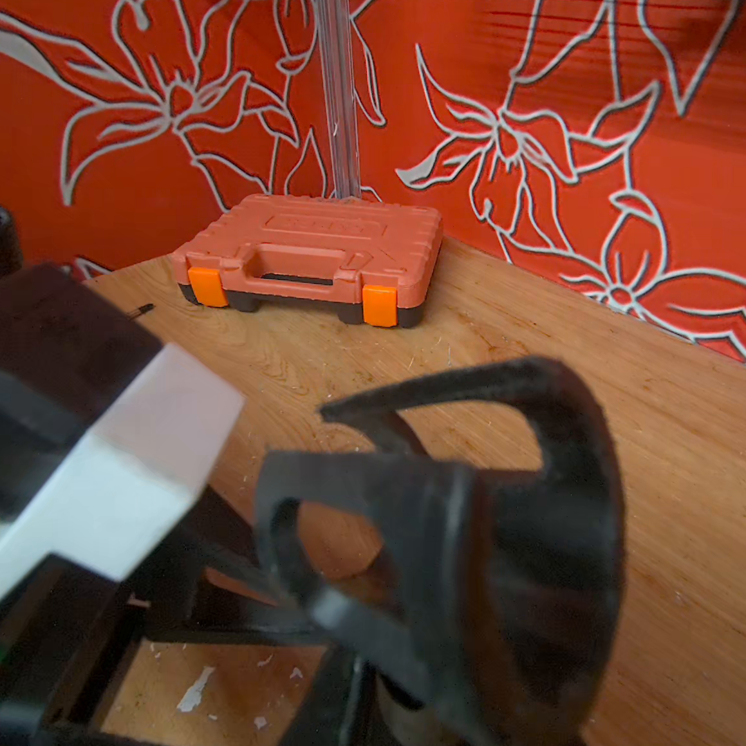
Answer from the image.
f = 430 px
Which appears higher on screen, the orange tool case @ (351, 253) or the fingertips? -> The orange tool case @ (351, 253) is higher in the shot.
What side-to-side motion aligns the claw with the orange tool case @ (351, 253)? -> Best guess: 8.9 cm left.
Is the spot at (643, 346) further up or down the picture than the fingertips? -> The spot at (643, 346) is further up in the picture.
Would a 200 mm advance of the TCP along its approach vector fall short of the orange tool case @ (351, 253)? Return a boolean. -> true
